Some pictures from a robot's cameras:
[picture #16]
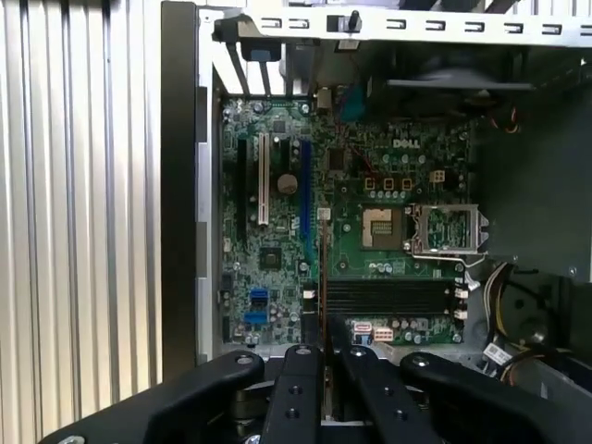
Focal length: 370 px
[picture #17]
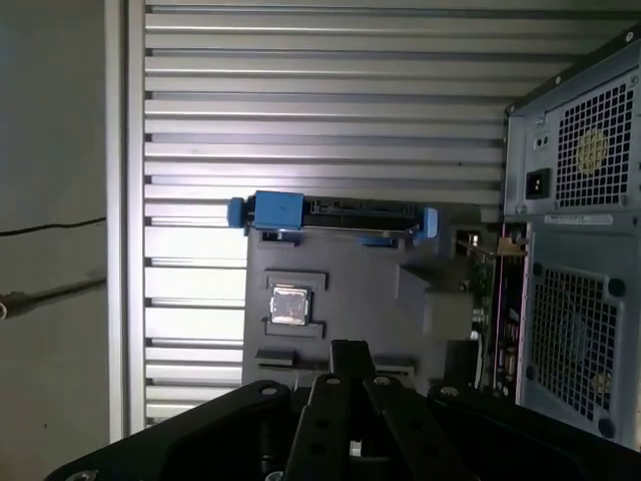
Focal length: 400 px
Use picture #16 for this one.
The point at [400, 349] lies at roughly 380 millimetres from the camera.
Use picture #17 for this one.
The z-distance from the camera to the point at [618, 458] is 77 millimetres.
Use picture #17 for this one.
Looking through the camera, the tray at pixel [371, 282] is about 371 millimetres away.
